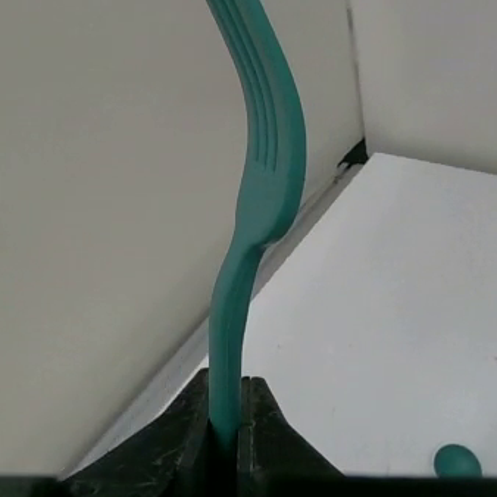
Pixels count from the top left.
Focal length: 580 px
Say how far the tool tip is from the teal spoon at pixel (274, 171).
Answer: 66 mm
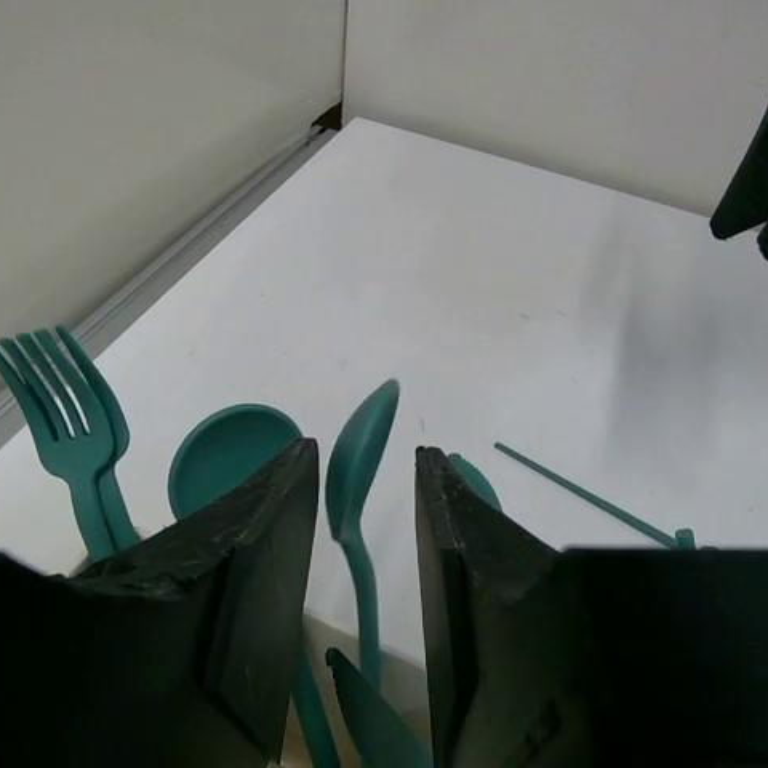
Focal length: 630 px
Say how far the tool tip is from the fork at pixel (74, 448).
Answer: 99 mm
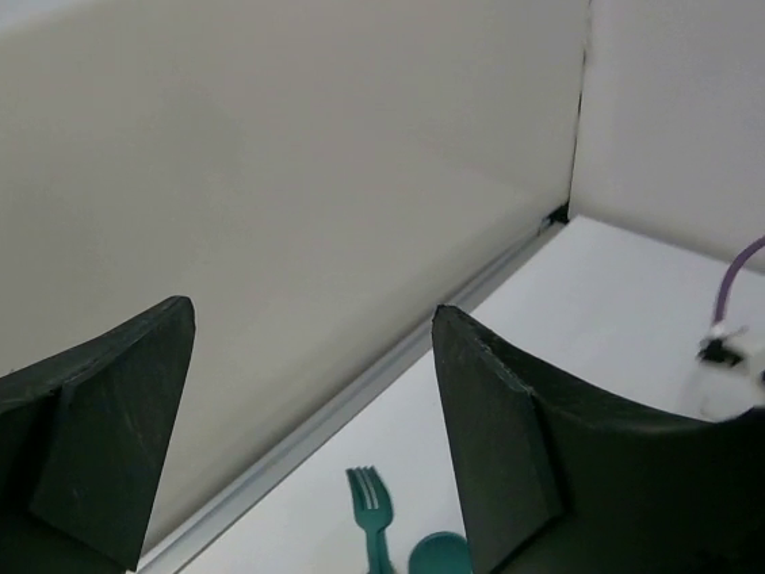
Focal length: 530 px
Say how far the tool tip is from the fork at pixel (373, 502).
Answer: 252 mm
